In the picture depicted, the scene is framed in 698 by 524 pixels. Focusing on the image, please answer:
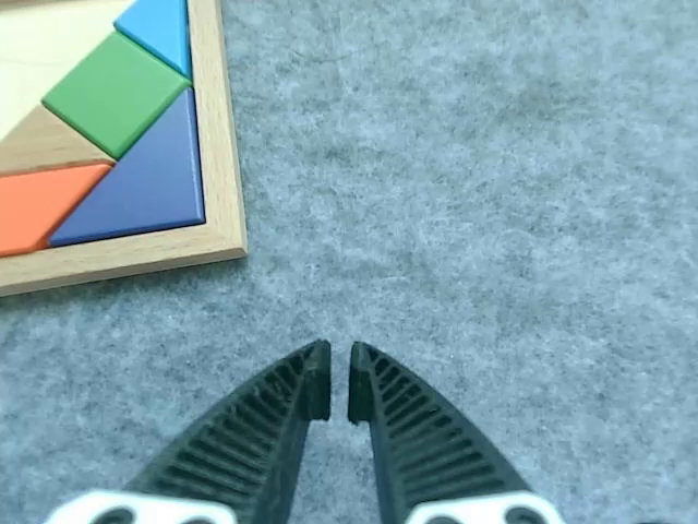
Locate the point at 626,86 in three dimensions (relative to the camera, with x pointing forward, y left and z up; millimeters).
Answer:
(173, -92, 61)

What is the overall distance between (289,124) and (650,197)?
123 mm

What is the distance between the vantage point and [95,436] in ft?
0.472

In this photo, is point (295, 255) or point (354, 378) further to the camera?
point (295, 255)

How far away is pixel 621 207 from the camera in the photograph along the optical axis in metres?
0.161

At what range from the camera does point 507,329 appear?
15.2 centimetres

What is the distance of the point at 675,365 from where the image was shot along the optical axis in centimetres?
14.9

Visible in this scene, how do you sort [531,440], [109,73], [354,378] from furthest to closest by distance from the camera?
[109,73]
[531,440]
[354,378]

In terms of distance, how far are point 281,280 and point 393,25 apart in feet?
0.333

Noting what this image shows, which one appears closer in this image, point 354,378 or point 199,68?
point 354,378

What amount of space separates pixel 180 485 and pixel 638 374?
0.131 m

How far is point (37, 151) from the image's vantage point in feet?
0.525

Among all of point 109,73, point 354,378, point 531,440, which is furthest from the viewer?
point 109,73

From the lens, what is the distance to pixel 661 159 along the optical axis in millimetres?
166

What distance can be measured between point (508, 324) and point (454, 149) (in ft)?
0.201

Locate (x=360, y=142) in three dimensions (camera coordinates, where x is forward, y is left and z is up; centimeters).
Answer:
(16.8, 0.1, 4.1)

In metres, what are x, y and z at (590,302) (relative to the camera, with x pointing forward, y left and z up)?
(0.153, -0.070, -0.012)

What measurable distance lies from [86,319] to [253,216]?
0.060 meters

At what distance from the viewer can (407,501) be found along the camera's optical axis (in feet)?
0.258

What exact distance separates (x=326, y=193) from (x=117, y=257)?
0.068 m

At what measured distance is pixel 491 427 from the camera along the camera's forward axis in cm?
14.5

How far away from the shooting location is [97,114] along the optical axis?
0.162 metres

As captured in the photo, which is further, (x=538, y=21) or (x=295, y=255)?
(x=538, y=21)
